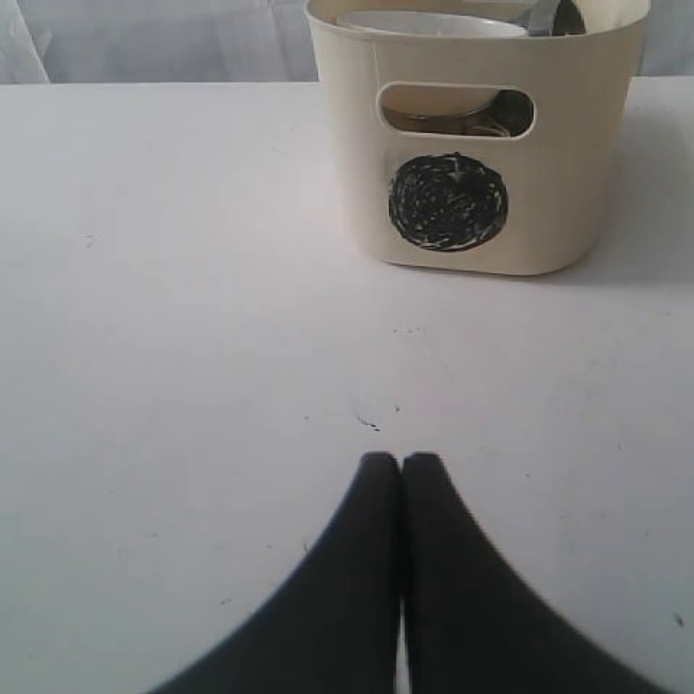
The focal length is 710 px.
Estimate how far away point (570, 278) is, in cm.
42.0
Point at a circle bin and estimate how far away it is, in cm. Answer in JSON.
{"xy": [503, 206], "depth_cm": 38.4}
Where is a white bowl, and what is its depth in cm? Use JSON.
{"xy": [437, 94], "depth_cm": 37.6}
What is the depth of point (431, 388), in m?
0.35
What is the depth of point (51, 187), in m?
0.54
